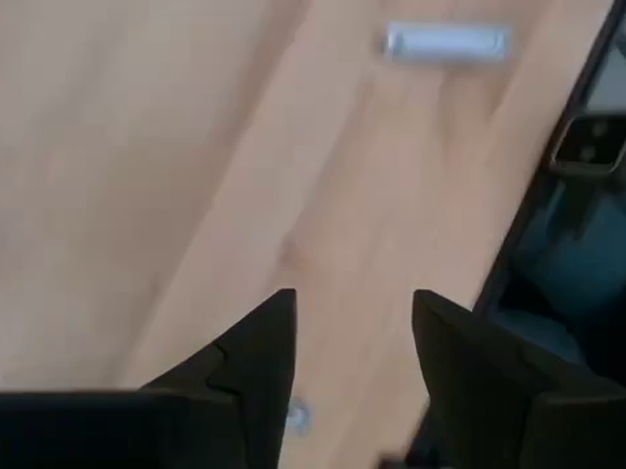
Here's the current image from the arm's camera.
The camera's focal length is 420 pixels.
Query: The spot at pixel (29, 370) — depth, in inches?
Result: Somewhere near 7 inches.
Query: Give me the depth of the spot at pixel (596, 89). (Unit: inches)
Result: That's 12 inches.
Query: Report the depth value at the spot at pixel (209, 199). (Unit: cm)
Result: Depth: 20 centimeters.
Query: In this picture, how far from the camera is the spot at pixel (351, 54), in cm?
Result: Close to 22 centimeters.
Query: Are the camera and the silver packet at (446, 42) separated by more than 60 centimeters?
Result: Nope
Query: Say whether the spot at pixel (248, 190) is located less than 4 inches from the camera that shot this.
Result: Nope
